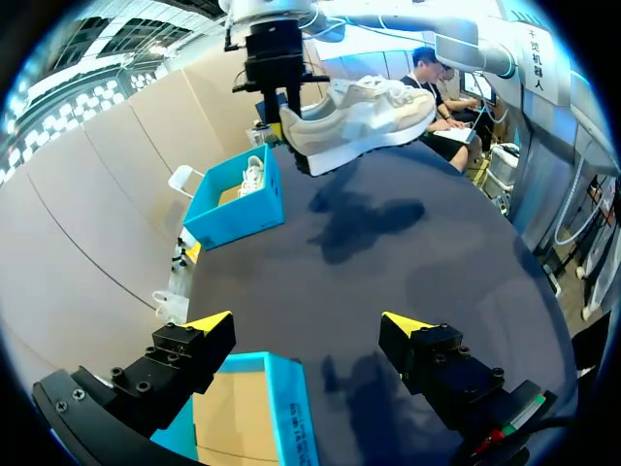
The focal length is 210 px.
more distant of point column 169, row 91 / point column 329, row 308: point column 169, row 91
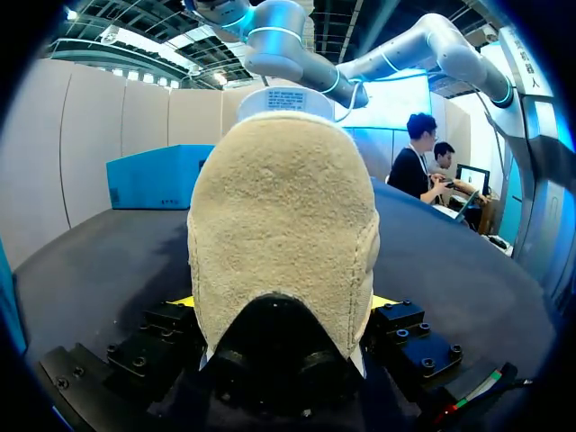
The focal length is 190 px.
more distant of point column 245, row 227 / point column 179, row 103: point column 179, row 103
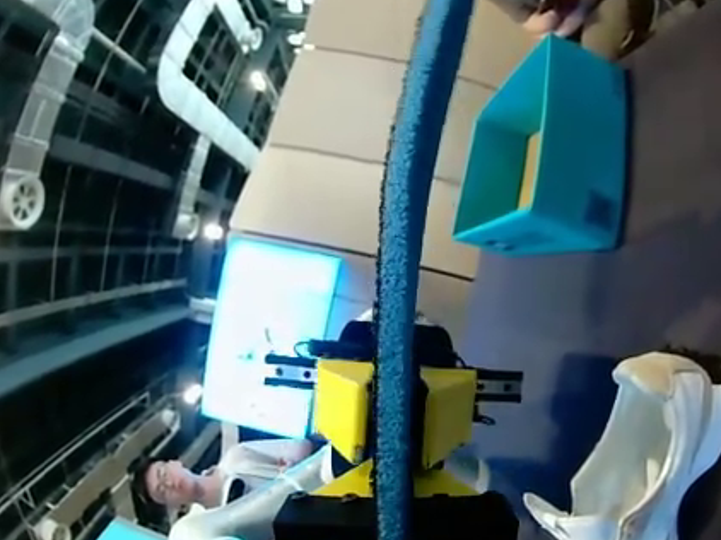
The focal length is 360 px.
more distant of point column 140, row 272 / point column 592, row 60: point column 140, row 272
